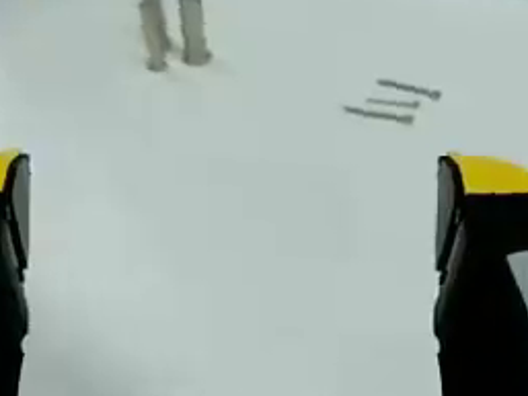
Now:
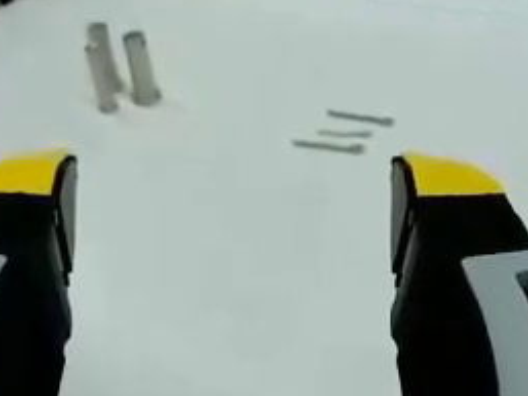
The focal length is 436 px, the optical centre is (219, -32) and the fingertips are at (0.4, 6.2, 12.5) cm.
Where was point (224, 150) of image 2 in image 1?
[275, 113]
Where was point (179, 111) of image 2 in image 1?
[228, 73]
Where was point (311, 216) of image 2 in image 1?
[361, 183]
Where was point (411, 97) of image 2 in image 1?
[457, 72]
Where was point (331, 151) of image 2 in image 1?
[381, 119]
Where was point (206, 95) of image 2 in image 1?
[254, 57]
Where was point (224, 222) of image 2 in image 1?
[275, 184]
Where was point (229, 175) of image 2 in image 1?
[279, 137]
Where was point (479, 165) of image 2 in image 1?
[524, 164]
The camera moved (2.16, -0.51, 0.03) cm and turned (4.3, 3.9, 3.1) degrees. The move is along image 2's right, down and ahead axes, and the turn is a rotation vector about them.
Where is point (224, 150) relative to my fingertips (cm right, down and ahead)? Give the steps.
Same point in image 1: (275, 113)
Lens distortion: too large to triangulate
Depth by eye ≈ 29.9 cm
Right of the camera ≈ 0.4 cm
Down from the camera ≈ 13.3 cm
Offset = (right, down, depth) - fingertips = (0.4, 13.3, 29.9) - (0.4, 6.2, 12.5) = (0.0, 7.1, 17.4) cm
Would the fingertips close on that exact spot? no
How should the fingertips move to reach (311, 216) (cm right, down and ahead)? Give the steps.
Same point in image 1: (361, 183)
Lens distortion: too large to triangulate
Depth by eye ≈ 23.1 cm
Right of the camera ≈ 5.6 cm
Down from the camera ≈ 15.1 cm
Offset = (right, down, depth) - fingertips = (5.6, 15.1, 23.1) - (0.4, 6.2, 12.5) = (5.2, 8.9, 10.6) cm
Would the fingertips close on that exact spot? no
